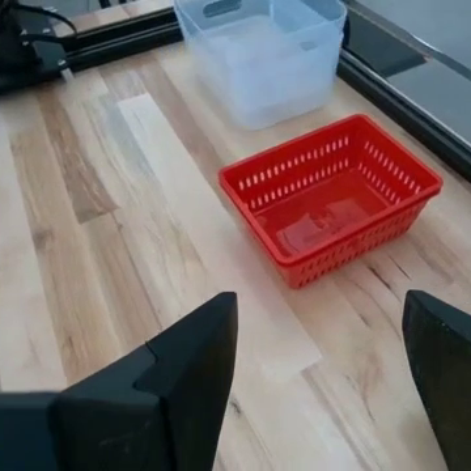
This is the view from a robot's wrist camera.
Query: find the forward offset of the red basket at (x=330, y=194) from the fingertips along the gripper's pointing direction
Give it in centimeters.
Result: Projected onto the approach axis, the distance from the fingertips to the red basket comes to 30.9 centimeters.
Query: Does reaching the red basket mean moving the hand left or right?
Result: Relative to my fingers, the red basket is on my right.
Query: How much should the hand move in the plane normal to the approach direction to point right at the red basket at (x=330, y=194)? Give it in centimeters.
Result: Aligning the claw with the red basket at (x=330, y=194) in the end effector's frame takes 3.5 centimeters right and 4.8 centimeters down.
